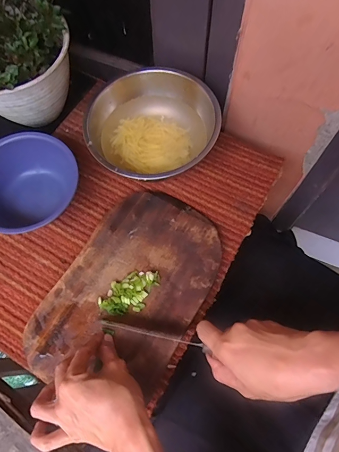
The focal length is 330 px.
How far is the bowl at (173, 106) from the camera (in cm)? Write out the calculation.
Opposite edges: (83, 124), (221, 124)
Real span ≈ 20.7 cm
Span in the image = 221 − 83 = 138 px
Distance = focal length × real span ÷ span in the image = 330 × 20.7 ÷ 138 = 49.5 cm
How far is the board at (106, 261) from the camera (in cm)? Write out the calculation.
Opposite edges: (149, 192), (48, 382)
Real span ≈ 28.7 cm
Span in the image = √((149 − 48)² + (382 − 192)²) = 215 px
Distance = focal length × real span ÷ span in the image = 330 × 28.7 ÷ 215 = 44.1 cm
